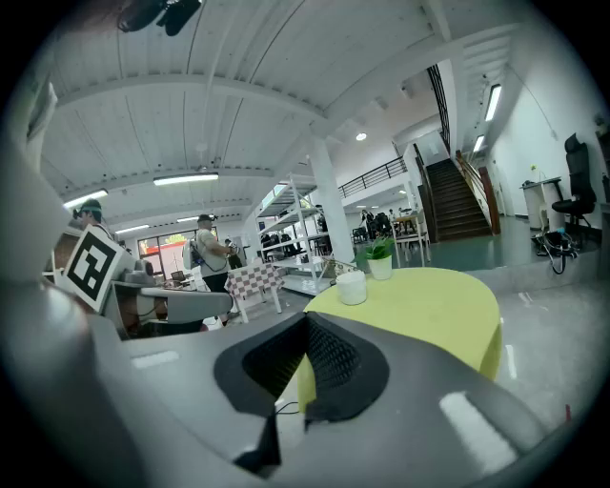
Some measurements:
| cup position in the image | (350,287) |
